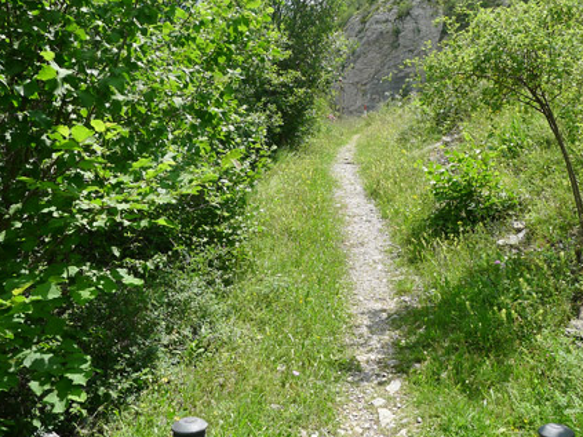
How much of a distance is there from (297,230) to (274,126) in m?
6.98

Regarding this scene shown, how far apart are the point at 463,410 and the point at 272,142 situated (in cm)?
1524

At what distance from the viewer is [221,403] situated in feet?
15.9

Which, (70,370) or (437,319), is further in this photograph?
(437,319)

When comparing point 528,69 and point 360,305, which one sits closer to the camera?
point 528,69

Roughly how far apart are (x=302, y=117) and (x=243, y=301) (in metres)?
13.8

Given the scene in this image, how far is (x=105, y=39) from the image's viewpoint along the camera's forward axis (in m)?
3.21

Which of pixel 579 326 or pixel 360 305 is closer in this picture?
pixel 579 326

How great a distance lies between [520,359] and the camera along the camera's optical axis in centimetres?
494

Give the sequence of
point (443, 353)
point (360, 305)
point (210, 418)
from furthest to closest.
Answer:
point (360, 305) → point (443, 353) → point (210, 418)

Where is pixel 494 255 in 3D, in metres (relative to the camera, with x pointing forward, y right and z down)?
(6.84, 3.09, 0.57)

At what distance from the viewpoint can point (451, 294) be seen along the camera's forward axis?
660 centimetres

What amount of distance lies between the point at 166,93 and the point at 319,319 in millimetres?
3736

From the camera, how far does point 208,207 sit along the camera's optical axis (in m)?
7.74

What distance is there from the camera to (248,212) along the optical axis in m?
8.25

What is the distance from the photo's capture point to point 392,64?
110 feet

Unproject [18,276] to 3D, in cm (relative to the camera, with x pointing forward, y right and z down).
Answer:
(293, -153, 32)

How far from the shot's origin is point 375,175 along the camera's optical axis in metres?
14.1

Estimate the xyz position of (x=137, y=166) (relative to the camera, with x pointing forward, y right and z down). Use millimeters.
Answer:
(3031, -936, -331)

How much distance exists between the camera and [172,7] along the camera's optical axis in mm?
3661

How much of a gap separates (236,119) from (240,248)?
11.5ft

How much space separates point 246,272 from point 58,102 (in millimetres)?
4656

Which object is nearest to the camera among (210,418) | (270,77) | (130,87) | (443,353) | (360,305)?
(130,87)
